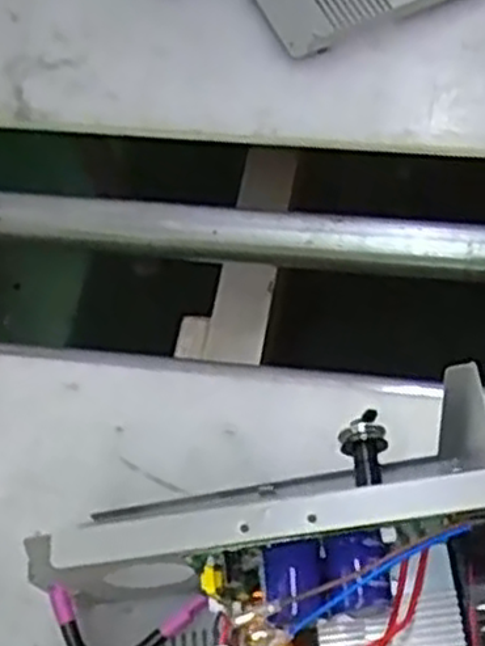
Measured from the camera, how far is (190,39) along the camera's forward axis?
2.832 ft

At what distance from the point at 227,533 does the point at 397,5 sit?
580 mm

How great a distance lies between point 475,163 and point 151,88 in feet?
1.003

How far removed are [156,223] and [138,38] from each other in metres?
0.195

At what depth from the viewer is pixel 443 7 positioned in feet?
2.790

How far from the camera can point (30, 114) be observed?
844mm

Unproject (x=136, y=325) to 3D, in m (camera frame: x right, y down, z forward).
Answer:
(-0.148, 0.005, 1.325)

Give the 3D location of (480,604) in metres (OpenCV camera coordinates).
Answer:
(0.121, 0.143, 0.444)

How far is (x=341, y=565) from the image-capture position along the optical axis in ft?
1.627

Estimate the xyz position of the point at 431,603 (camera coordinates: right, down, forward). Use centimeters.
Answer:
(11.1, 16.5, 51.6)

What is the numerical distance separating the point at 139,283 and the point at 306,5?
1.807 ft

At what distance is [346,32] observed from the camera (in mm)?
826

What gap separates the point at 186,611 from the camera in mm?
578

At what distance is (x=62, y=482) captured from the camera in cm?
68.2

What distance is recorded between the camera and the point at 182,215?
79.9 centimetres

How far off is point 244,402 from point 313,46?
345mm

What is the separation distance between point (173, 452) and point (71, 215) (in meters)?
0.252

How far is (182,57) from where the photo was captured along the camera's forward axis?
85.8 centimetres
